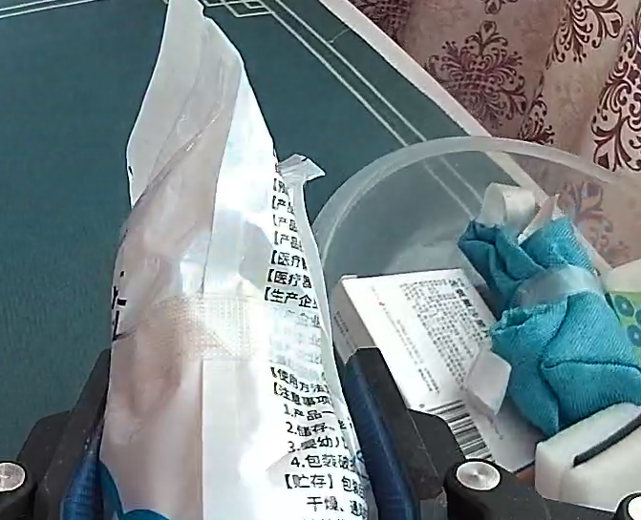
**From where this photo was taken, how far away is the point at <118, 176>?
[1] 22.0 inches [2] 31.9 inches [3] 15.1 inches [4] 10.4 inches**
[4] 10.4 inches

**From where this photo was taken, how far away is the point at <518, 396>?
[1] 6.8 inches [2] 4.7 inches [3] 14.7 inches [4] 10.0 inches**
[1] 6.8 inches

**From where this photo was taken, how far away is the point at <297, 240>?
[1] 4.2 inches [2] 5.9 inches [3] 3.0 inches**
[1] 4.2 inches

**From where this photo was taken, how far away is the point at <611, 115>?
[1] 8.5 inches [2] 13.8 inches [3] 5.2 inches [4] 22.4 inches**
[2] 13.8 inches

